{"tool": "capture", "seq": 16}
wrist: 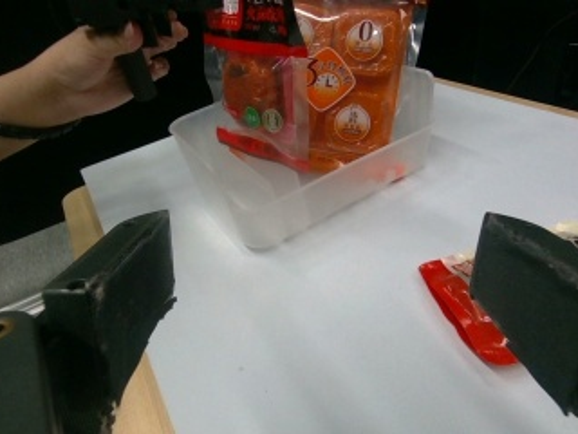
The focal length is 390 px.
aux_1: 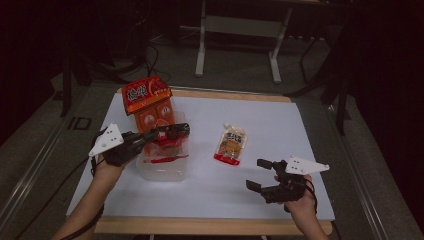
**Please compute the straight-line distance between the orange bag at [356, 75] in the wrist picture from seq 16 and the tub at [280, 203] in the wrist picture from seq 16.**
Approximately 16 cm.

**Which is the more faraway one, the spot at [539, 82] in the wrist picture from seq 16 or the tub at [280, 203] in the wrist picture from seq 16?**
The spot at [539, 82] in the wrist picture from seq 16 is deeper.

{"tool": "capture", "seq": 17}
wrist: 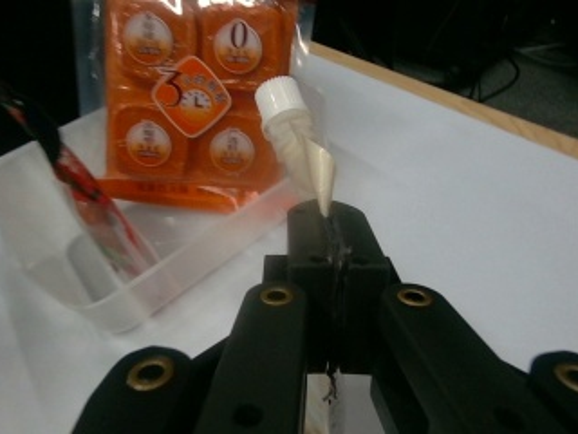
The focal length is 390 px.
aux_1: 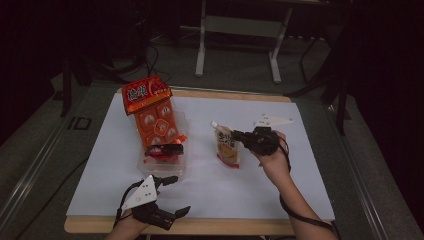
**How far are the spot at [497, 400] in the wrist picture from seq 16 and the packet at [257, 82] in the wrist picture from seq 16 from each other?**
Estimated: 26 cm.

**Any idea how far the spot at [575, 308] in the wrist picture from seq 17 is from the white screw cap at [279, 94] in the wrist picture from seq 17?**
approx 25 cm

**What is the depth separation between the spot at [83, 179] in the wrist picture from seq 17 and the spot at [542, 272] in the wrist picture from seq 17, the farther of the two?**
Approximately 6 cm.

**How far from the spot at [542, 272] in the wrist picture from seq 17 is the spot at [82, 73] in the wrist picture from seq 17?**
About 38 cm.

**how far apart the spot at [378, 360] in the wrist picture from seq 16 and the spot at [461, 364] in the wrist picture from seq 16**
I'd say 5 cm.

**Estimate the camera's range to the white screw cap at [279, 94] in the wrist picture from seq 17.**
It's roughly 12 cm from the lens.

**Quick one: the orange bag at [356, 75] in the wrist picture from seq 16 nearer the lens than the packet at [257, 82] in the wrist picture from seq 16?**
No

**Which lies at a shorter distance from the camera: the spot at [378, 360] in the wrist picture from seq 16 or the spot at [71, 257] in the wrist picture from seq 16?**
The spot at [378, 360] in the wrist picture from seq 16.

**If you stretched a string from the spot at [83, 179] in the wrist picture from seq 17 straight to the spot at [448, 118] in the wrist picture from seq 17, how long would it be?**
The distance is about 35 cm.

